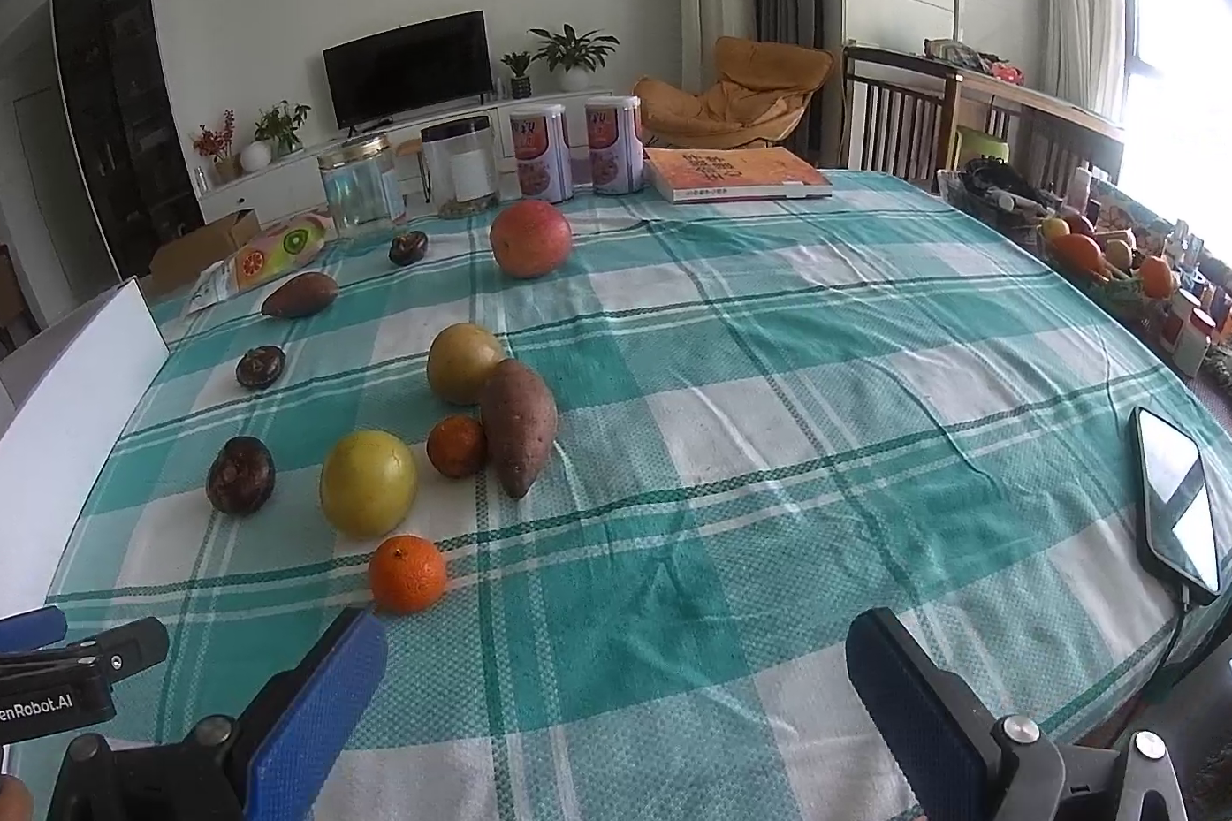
The real-world distance between the book at (686,176) and the big orange at (406,566) is approximately 0.543 metres.
In reality, the sweet potato at (519,407) is 0.037 metres wide.
Measured from the camera, the book at (686,176) is 0.570 metres away.
Out of the sweet potato at (519,407) and the big orange at (406,566), the one further from the camera is the sweet potato.
